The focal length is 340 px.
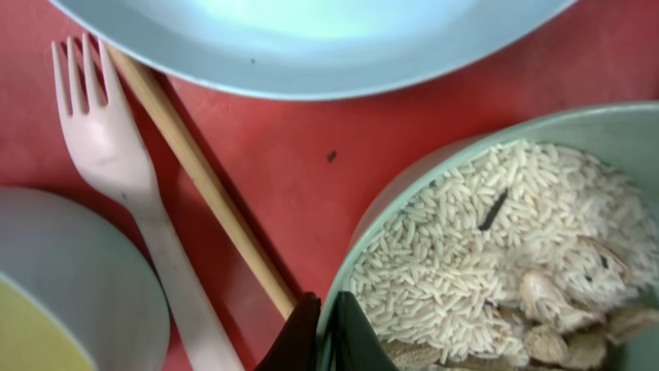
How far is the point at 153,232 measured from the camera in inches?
4.64

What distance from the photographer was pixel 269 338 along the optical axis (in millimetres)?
136

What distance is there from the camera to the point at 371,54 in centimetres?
9.1

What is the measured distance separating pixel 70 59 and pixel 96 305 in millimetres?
75

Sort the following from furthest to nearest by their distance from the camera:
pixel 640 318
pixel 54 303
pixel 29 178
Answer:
1. pixel 29 178
2. pixel 640 318
3. pixel 54 303

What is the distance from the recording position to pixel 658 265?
0.100 meters

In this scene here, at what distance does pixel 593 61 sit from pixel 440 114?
0.045m

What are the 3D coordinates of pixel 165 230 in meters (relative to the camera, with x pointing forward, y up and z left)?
(0.118, -0.016, 0.057)

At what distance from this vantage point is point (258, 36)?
94 mm

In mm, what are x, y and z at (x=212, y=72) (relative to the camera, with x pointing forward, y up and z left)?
(86, 29, 29)

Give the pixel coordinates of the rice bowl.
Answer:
[404, 186]

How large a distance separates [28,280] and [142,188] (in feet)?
0.130

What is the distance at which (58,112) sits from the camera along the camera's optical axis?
0.112 metres

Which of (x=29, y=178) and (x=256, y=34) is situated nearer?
(x=256, y=34)

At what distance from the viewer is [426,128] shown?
0.104m

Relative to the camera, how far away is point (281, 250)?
12.2cm

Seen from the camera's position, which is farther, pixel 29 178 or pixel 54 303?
pixel 29 178

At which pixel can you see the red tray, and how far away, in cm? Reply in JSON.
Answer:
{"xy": [279, 196], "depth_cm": 11.5}

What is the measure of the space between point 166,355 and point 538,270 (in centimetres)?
14.7
